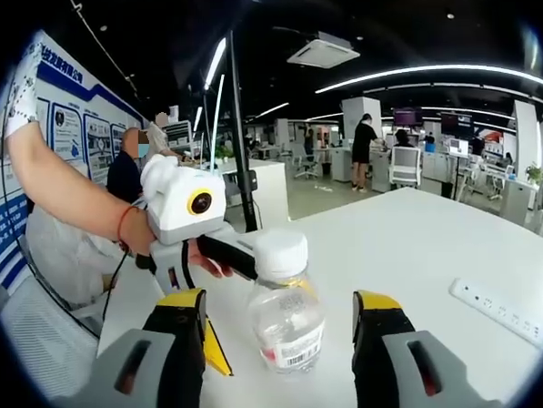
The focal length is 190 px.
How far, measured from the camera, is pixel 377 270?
0.306 meters

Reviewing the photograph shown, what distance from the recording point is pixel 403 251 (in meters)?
0.339

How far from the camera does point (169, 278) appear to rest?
0.458 feet

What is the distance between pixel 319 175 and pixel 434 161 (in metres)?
3.098

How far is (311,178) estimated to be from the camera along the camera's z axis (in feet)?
15.074

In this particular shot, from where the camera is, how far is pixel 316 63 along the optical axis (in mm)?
2694

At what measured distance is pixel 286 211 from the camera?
2.077m

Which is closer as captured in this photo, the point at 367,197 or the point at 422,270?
the point at 422,270

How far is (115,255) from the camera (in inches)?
16.42

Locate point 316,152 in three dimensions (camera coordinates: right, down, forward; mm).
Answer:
(1155, -1319, 4697)

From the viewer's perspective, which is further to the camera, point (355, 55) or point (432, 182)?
point (432, 182)

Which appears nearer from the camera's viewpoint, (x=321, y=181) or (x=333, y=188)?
(x=333, y=188)

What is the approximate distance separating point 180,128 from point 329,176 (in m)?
3.881

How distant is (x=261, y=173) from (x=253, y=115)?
4.053 meters

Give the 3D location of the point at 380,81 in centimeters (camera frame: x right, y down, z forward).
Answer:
(292.5, -336.6, 380.9)

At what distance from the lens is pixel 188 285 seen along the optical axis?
142 millimetres

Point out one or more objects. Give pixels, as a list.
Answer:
- power strip (512,312)

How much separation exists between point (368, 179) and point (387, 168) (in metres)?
0.680
